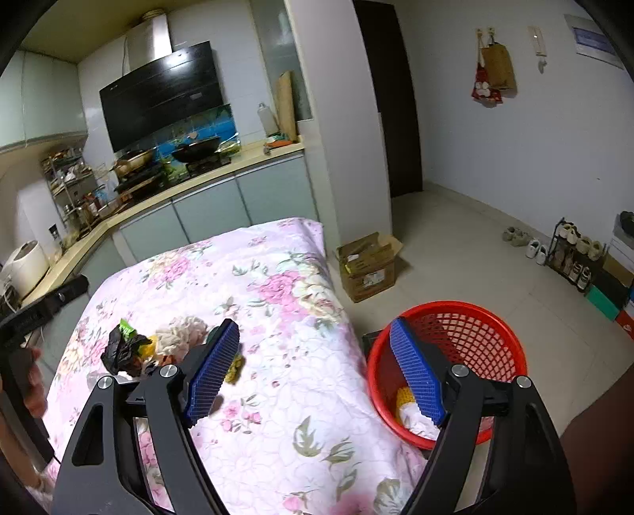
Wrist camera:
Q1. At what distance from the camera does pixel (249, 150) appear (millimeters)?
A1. Somewhere near 1445 mm.

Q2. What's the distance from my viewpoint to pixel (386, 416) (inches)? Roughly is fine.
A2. Depth: 8 in.

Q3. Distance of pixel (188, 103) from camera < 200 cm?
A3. Yes.

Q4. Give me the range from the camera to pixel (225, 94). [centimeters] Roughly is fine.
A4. 133 cm.

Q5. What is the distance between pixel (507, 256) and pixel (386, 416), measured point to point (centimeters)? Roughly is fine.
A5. I get 159 cm.

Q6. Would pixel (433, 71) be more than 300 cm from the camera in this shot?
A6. No.

